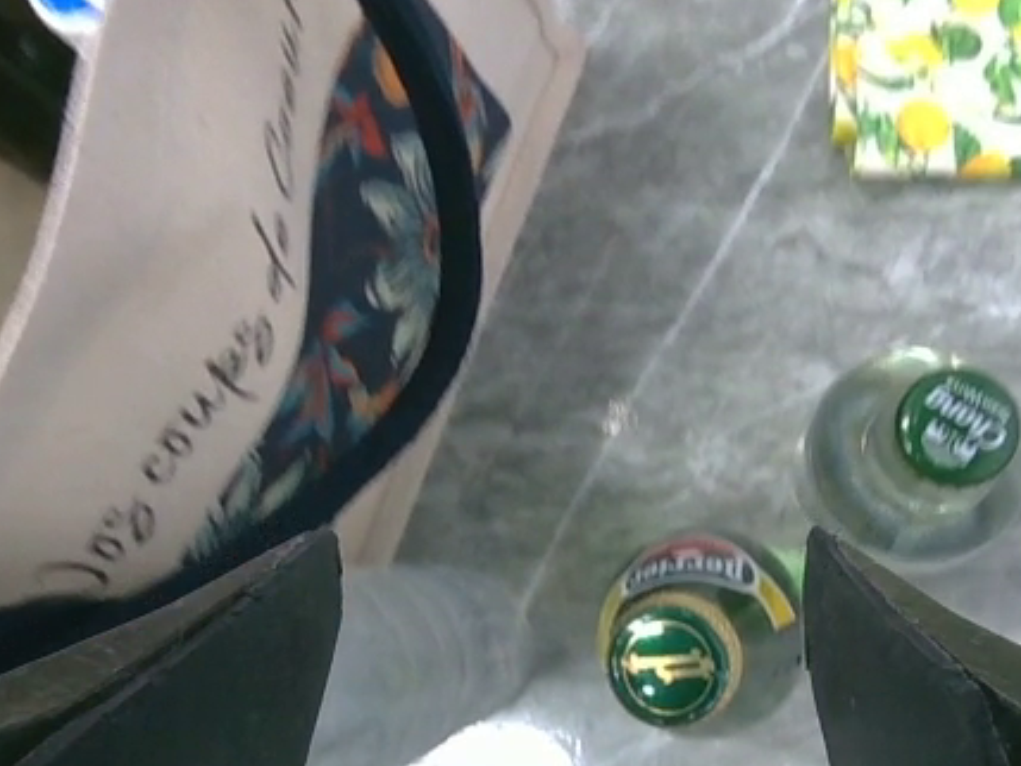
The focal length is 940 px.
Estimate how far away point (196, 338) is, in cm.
21.3
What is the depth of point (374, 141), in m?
0.281
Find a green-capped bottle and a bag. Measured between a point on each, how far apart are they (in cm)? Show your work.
Green-capped bottle: pixel (917, 443), depth ≈ 20.7 cm
Bag: pixel (239, 312), depth ≈ 22.3 cm
Gap across the image ≈ 15.9 cm
Depth gap = 22.3 - 20.7 = 1.6 cm
Straight-line distance = √(gap across the image² + depth gap²) = √(15.9² + 1.6²) = 16.0 cm
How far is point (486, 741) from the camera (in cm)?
38.4
